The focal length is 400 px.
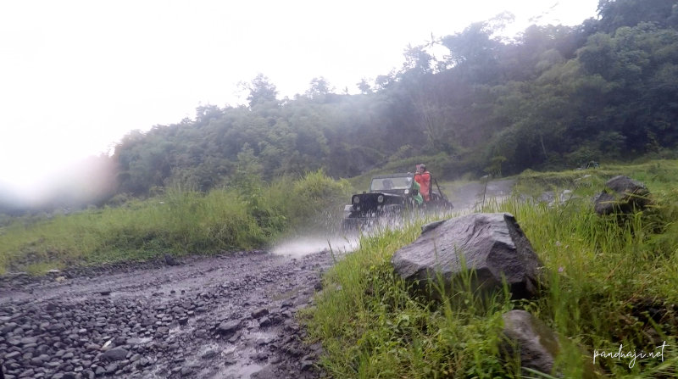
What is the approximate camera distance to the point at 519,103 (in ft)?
49.8

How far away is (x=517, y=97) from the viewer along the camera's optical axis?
52.3 feet

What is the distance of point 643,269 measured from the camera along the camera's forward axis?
252cm

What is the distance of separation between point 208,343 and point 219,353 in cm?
27

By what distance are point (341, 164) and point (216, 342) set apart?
22.0 metres

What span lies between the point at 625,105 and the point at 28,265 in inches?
526

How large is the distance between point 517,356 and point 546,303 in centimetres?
75

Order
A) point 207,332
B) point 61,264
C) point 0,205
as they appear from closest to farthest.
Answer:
point 207,332 < point 61,264 < point 0,205

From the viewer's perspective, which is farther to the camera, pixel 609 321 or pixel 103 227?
pixel 103 227

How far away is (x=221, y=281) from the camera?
6.06 metres

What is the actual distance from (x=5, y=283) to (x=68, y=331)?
4450mm

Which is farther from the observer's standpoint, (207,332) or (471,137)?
(471,137)

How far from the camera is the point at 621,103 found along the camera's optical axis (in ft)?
30.1

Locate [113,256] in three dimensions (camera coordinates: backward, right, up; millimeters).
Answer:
(-8773, -5015, -1487)

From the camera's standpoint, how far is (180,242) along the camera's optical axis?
930 centimetres

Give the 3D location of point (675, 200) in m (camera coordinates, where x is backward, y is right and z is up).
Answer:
(-3.07, 2.61, -0.09)

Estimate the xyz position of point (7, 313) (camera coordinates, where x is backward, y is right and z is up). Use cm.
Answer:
(-462, -388, -145)

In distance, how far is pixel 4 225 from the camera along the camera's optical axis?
45.3ft

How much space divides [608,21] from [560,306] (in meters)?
27.8

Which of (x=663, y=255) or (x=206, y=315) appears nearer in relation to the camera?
(x=663, y=255)

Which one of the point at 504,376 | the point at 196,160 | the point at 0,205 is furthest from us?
the point at 196,160

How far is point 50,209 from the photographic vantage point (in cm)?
2131

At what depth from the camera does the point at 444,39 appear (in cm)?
3519
